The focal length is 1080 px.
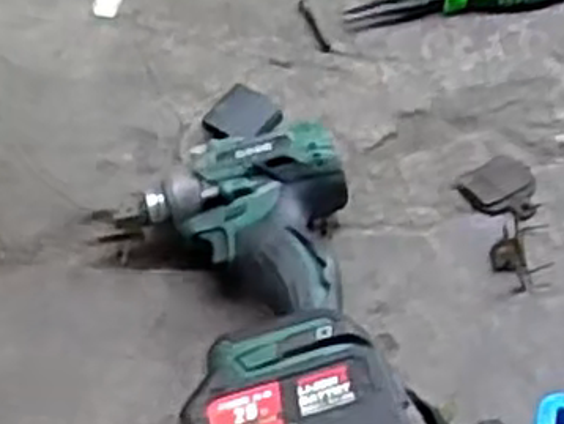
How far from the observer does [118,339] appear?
65.7 cm

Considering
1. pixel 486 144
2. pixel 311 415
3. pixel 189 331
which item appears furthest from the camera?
pixel 486 144

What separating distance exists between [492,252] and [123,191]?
0.813ft

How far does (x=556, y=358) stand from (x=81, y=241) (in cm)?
31.5

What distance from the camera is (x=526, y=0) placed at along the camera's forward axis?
2.733 feet

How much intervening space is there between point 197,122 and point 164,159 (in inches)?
1.52

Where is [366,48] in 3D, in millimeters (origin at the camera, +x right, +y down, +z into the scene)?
(63, -121, 806)

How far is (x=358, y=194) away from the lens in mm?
729

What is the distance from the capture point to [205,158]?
0.68m

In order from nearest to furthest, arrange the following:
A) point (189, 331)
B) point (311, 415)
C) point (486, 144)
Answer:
point (311, 415) < point (189, 331) < point (486, 144)

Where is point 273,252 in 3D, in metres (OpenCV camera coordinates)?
(-0.005, 0.024, 0.634)

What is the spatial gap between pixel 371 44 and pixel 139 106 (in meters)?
0.18

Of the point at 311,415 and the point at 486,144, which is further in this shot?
the point at 486,144

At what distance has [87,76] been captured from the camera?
0.78 m

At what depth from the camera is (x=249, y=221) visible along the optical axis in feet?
2.18

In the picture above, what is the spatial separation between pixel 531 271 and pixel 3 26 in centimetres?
41.9

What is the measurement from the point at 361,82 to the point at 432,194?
0.11m

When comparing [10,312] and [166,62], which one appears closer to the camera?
[10,312]

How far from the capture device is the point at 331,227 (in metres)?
0.71

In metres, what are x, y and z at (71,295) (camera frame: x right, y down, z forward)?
(-0.131, 0.052, 0.675)

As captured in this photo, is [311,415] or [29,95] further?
[29,95]

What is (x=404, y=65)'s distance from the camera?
79.5cm

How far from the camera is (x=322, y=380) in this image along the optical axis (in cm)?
55.1
